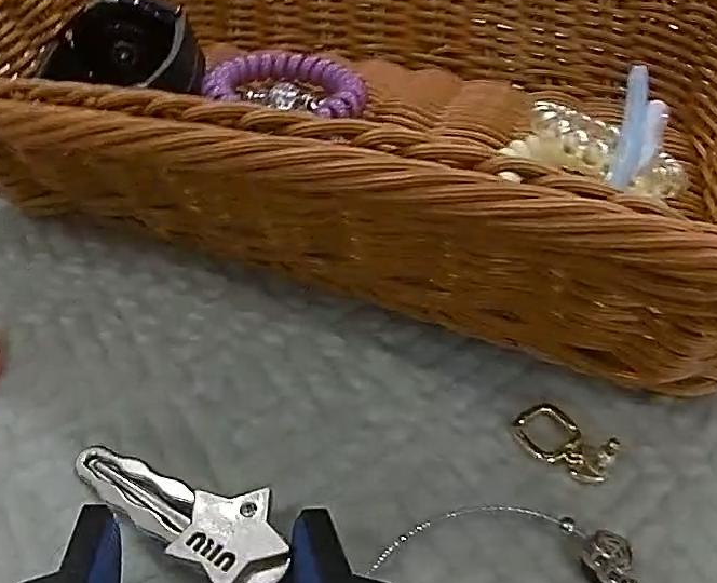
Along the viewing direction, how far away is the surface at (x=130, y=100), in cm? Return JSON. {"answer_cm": 13.0}
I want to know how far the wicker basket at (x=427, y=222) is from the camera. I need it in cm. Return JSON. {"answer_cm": 12.2}
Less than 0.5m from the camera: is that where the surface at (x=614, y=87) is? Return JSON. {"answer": true}
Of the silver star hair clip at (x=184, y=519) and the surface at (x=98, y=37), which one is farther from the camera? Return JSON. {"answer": "surface at (x=98, y=37)"}
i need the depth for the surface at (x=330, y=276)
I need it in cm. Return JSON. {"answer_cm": 16.8}
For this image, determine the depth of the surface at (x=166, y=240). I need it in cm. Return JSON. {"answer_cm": 18.7}
